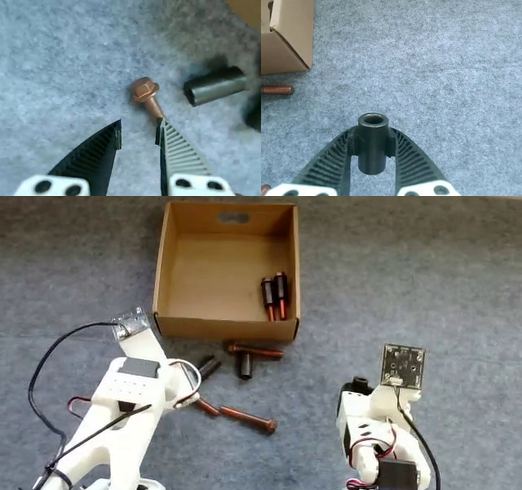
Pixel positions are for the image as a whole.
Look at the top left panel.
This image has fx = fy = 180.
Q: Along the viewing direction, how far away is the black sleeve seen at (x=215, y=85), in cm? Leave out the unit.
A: 12.2
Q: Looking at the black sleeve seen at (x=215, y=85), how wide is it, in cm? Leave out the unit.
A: 1.9
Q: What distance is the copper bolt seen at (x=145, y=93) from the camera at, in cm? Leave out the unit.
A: 12.4
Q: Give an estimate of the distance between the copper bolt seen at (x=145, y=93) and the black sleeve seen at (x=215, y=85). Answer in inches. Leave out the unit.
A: 1.8
